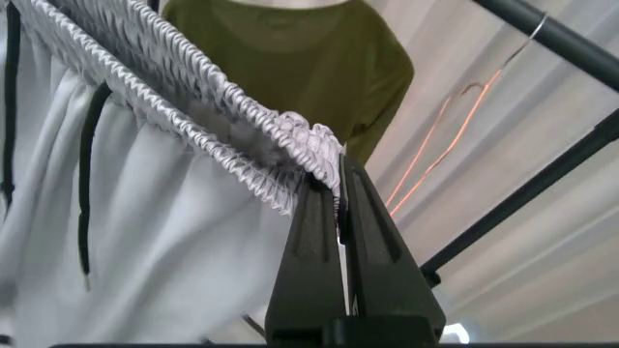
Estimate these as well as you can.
Give me the range from the camera to the surface at x=413, y=164. Report lengths in cm. A rough figure will do. Digits only. -> 115
How far is the surface at x=449, y=296 to the surface at x=613, y=21 in cm? A rough figure will do. Digits only. -> 108
If I'm looking through this camera, how far away is the surface at x=613, y=21 in cm? A rough figure will do. Digits only. -> 74
